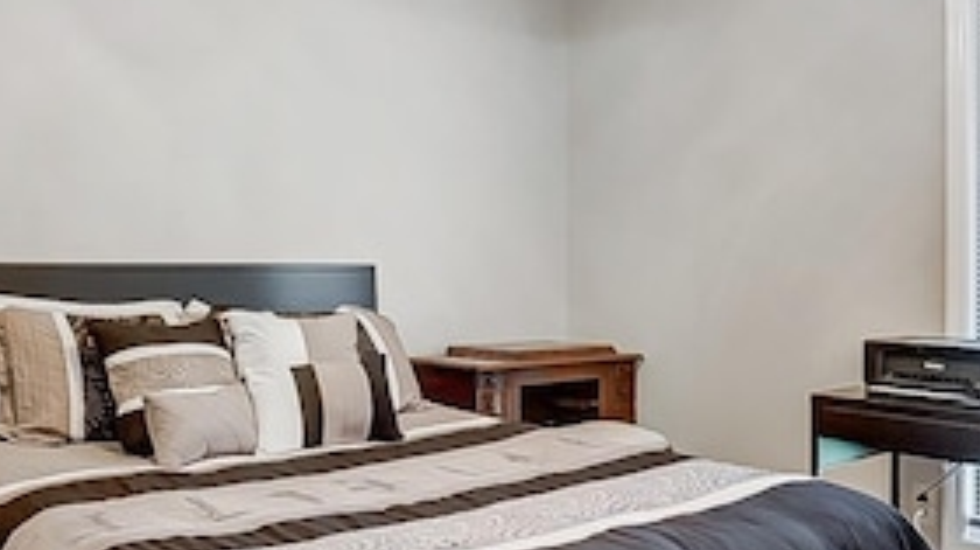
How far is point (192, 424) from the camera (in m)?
2.785
